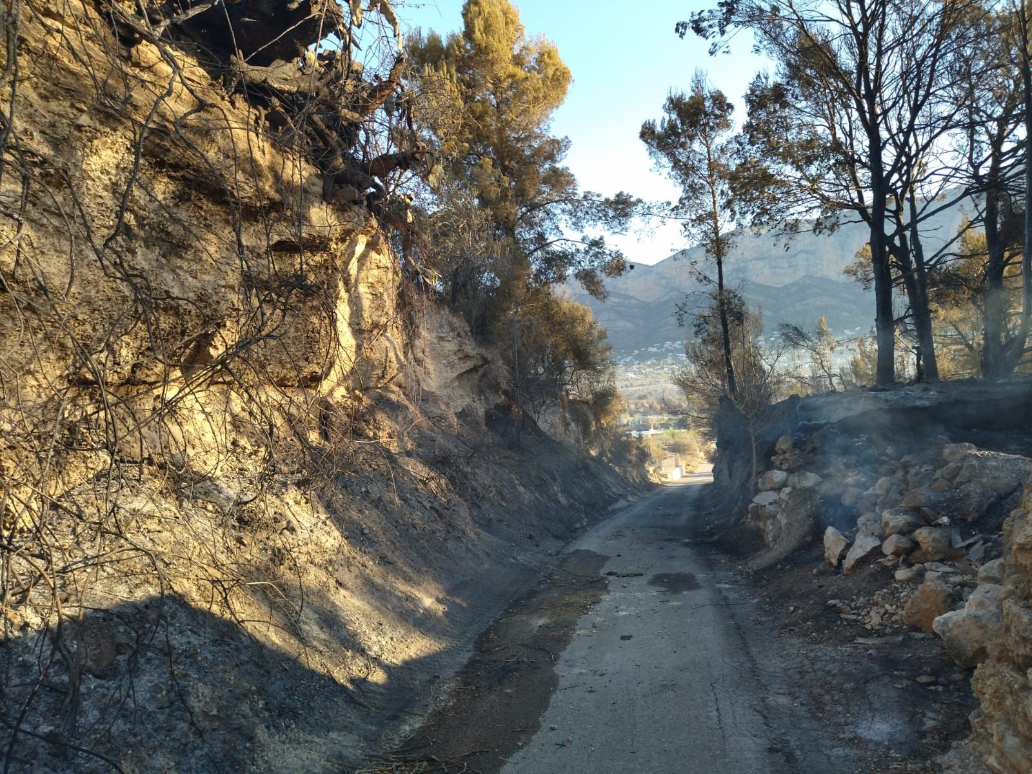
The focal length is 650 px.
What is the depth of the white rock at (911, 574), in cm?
694.1
